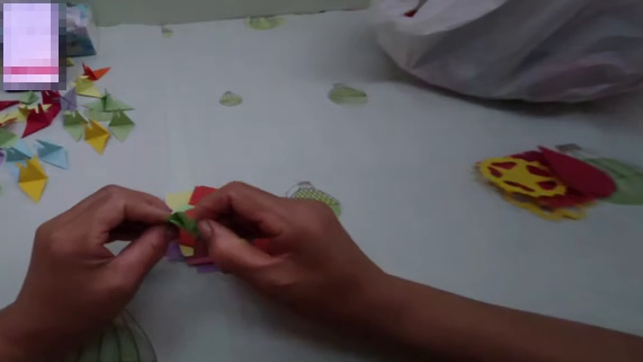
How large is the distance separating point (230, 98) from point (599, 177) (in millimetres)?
336

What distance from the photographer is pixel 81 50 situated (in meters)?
0.39

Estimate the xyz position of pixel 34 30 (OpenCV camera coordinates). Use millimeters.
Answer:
(-369, -274, 353)

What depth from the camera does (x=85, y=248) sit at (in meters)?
0.16

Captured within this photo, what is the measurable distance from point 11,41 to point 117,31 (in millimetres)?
164

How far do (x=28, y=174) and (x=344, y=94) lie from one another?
37.4 centimetres

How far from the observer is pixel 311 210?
0.20m

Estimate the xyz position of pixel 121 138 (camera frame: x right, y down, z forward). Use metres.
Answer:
(-0.197, -0.055, 0.325)

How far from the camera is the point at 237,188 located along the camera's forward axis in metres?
0.20

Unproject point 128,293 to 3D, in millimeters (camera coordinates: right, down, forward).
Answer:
(-99, 84, 181)

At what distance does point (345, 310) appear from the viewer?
0.679 feet

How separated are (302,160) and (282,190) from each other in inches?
2.05

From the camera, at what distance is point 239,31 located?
50.9 centimetres

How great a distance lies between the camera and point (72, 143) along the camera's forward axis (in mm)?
307

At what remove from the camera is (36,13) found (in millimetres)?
353

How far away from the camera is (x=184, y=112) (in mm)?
378
